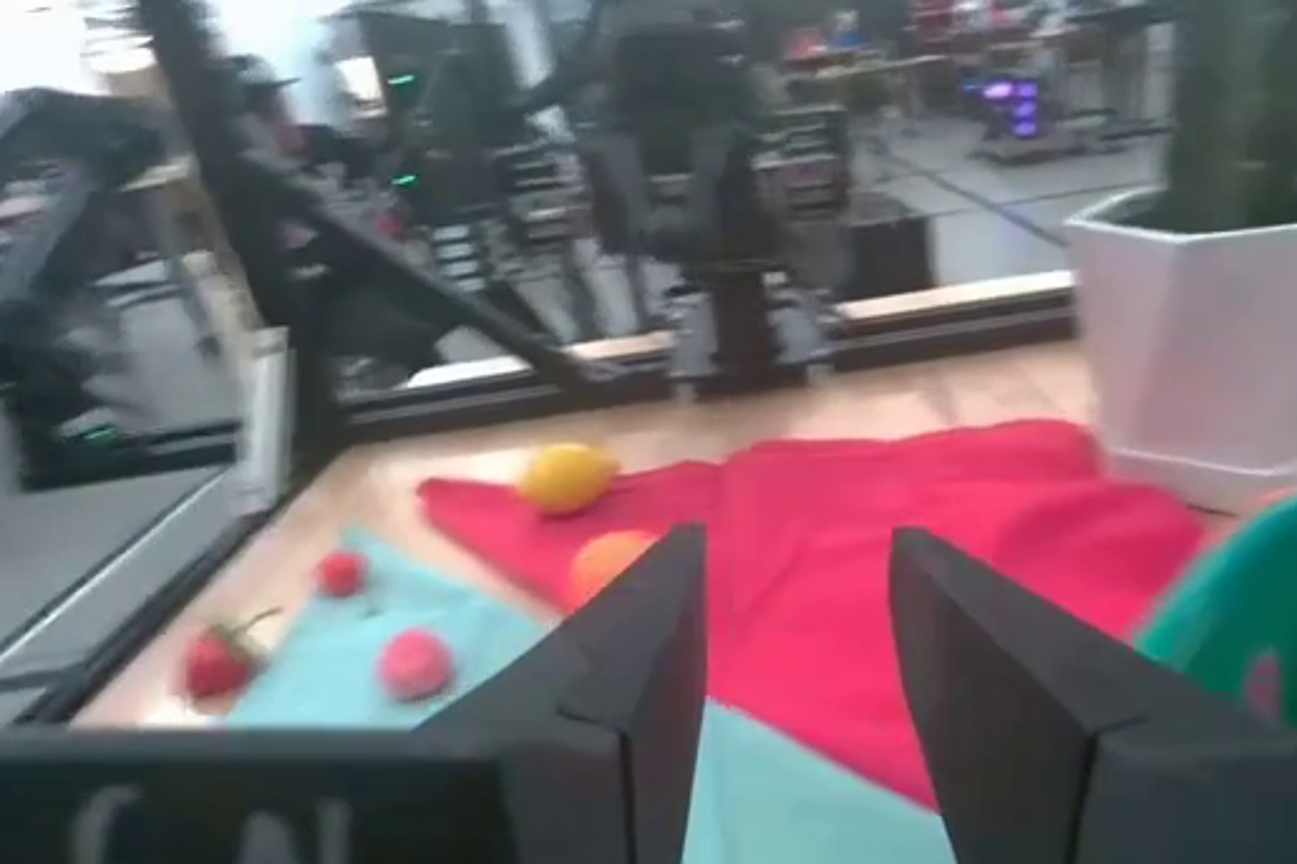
Of the red strawberry seen at (222, 658) and the lemon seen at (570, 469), how many sit further right in the photo than the lemon: none or one?
none
If the two vertical halves of the frame changed places, would the red strawberry seen at (222, 658) be found to the right of the centre line?
yes
